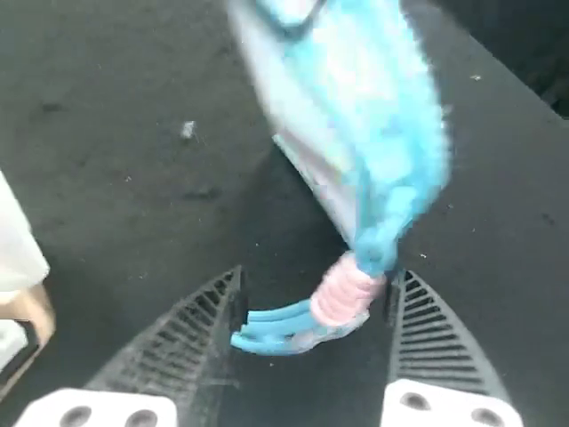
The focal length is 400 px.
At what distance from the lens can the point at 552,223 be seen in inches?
13.03

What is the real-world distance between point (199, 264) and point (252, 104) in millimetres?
141

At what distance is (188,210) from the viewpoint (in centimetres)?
26.9

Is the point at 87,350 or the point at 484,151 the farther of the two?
the point at 484,151

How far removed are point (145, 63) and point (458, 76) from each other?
11.51 inches

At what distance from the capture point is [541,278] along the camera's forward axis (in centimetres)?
30.3

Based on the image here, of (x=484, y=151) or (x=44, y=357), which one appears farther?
(x=484, y=151)

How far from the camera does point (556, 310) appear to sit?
11.55 inches

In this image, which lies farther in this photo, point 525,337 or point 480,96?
point 480,96

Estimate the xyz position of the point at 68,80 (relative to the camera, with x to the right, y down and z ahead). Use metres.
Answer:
(-0.156, -0.095, 0.299)

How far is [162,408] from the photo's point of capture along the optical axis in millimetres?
74

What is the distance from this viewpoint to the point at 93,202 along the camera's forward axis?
0.844ft

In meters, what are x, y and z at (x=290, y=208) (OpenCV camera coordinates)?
(0.008, 0.000, 0.285)

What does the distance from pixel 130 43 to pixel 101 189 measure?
139 mm

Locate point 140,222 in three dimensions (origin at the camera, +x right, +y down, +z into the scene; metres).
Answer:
(-0.088, 0.009, 0.257)

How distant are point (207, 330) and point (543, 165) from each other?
370 millimetres

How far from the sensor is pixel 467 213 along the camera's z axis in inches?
12.52

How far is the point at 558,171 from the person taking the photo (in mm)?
362

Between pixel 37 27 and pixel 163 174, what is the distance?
16.7 cm

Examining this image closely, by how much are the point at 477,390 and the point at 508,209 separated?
28.9 centimetres

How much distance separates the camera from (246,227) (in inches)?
10.70
